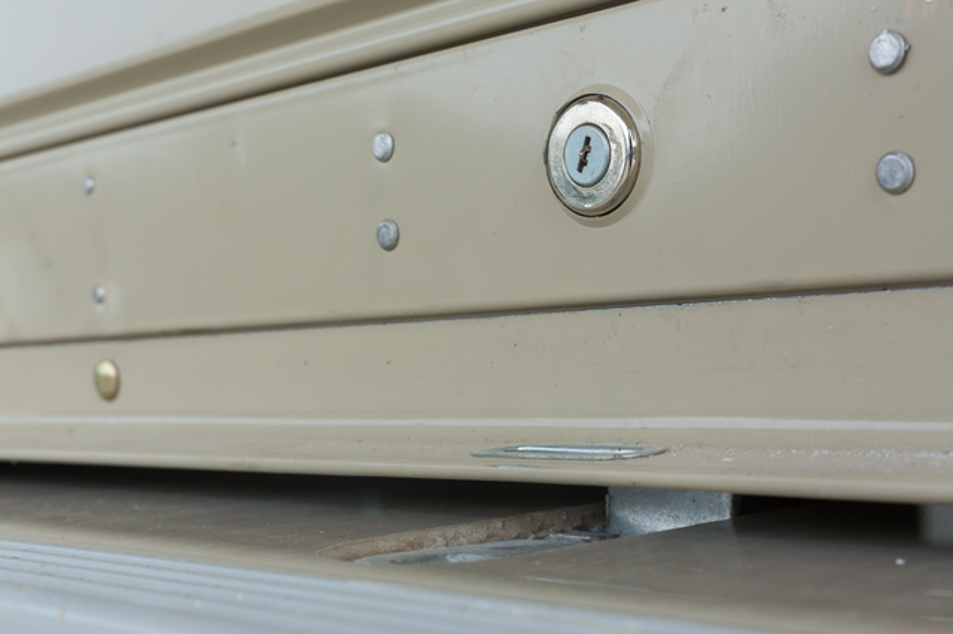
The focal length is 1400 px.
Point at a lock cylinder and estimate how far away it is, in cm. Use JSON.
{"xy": [593, 155], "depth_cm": 32.0}
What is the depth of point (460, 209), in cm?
34.3
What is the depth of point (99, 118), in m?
0.419
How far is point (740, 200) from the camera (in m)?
0.302
